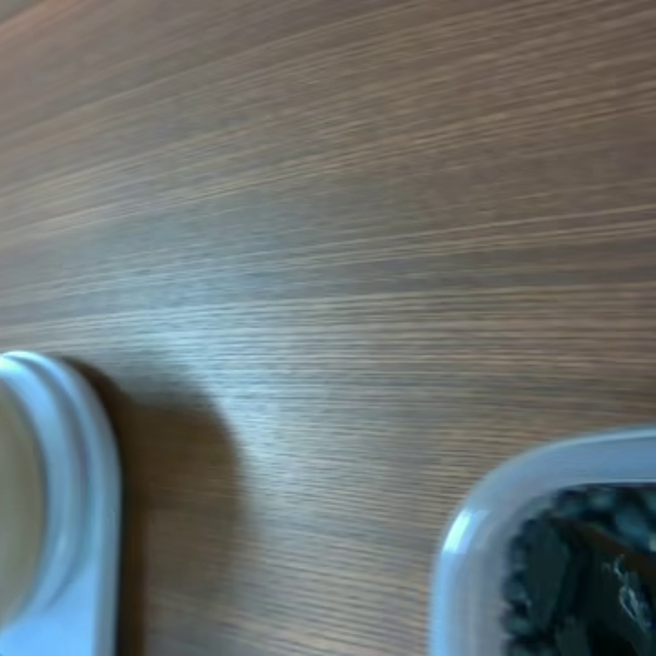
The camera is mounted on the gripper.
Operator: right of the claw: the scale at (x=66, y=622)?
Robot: no
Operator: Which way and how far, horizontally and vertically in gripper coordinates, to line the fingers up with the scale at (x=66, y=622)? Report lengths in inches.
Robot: left 3.7 in, down 7.0 in
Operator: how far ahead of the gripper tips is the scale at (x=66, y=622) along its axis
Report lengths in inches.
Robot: about 5.0 in
